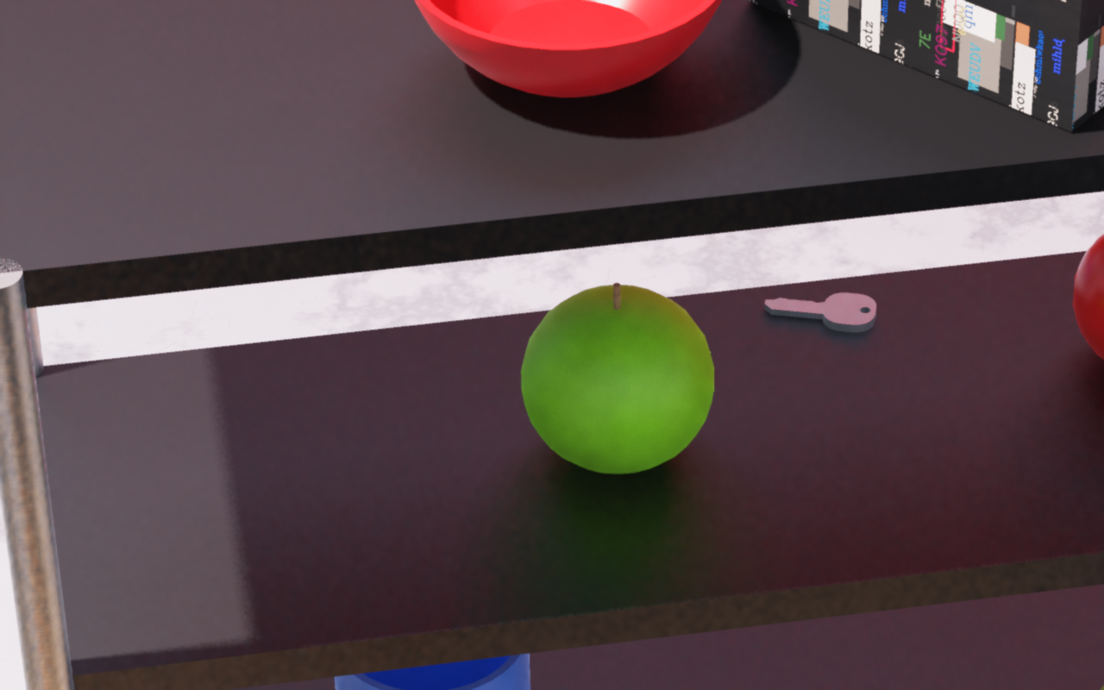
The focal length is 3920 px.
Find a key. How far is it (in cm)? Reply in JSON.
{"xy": [831, 310], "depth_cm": 148.0}
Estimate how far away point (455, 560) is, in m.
1.374
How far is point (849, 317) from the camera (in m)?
1.476
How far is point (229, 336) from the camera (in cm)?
307.0
